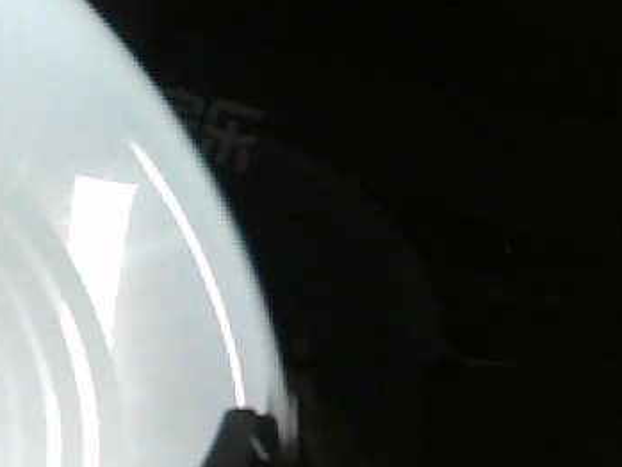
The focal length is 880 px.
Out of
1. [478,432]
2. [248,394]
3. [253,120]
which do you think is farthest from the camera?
[253,120]

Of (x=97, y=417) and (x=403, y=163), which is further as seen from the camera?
(x=403, y=163)

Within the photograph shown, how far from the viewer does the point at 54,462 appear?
13.4 cm

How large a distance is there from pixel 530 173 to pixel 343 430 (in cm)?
9.7

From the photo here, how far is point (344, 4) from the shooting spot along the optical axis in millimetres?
197

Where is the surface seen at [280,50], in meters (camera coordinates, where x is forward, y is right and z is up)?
(0.200, -0.007, 0.042)

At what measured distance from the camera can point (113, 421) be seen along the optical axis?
0.132 m

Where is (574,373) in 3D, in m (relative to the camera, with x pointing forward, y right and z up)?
(0.176, 0.052, -0.028)

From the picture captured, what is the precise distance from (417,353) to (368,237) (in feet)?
0.088

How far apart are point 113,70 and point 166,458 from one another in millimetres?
58

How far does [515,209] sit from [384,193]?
0.090 feet

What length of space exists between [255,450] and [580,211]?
106mm

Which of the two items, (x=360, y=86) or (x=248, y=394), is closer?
(x=248, y=394)

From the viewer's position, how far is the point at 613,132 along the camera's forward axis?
0.593ft

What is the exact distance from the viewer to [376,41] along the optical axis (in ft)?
0.637

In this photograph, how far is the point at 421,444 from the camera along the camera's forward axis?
0.182m

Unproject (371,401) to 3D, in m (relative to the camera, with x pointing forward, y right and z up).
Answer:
(0.186, 0.013, -0.035)

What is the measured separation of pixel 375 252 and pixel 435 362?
2.6 centimetres

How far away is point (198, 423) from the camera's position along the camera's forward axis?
128 millimetres

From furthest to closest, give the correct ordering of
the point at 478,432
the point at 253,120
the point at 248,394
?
the point at 253,120, the point at 478,432, the point at 248,394

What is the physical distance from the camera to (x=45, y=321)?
0.432 ft

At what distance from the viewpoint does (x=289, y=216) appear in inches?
7.68

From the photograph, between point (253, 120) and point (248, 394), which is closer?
point (248, 394)
